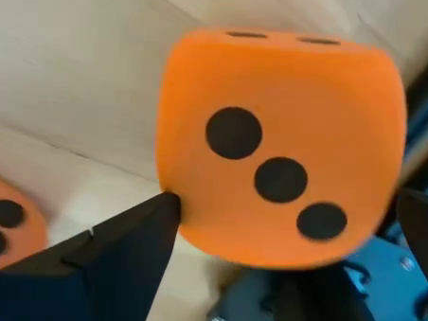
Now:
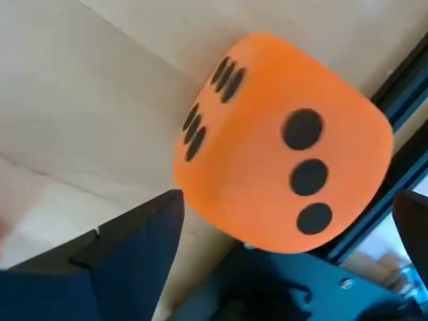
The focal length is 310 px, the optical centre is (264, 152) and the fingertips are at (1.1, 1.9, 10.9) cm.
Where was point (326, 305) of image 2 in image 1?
[382, 287]
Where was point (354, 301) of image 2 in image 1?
[410, 284]
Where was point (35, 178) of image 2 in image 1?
[77, 161]
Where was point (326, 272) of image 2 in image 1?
[382, 250]
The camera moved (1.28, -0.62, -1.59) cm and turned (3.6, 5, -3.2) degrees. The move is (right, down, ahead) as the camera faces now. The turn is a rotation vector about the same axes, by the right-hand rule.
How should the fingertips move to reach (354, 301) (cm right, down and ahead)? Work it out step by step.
Same point in image 1: (410, 284)
Lens distortion: small
Corrected for the turn = (410, 284) rotated by (-3.6, -5, 3.2) degrees = (374, 310)
Disparity in x = 374 - 354 = 20 px
Pixels from centre = 374 - 264 = 110 px
Depth = (focal length * move right - pixels from centre * move ahead) / disparity = (310 * 1.28 - 110 * (-1.59)) / 20 = (396.8 - (-174.9)) / 20 = 571.7 / 20 = 28.6 cm
Right of the camera ≈ 8.4 cm
Down from the camera ≈ 13.9 cm
Offset = (right, down, depth) - fingertips = (8.4, 13.9, 28.6) - (1.1, 1.9, 10.9) = (7.3, 12.0, 17.7) cm
Between the fingers? no
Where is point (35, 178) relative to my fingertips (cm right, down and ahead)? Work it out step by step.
Same point in image 1: (77, 161)
Lens distortion: small
Corrected for the turn = (77, 161) rotated by (-3.6, -5, 3.2) degrees = (37, 170)
Disparity in y = 170 - 178 = -8 px, too small to triangulate
Depth by eye ≈ 17.5 cm
Right of the camera ≈ -13.1 cm
Down from the camera ≈ 1.5 cm
Offset = (right, down, depth) - fingertips = (-13.1, 1.5, 17.5) - (1.1, 1.9, 10.9) = (-14.2, -0.4, 6.6) cm
Between the fingers? no
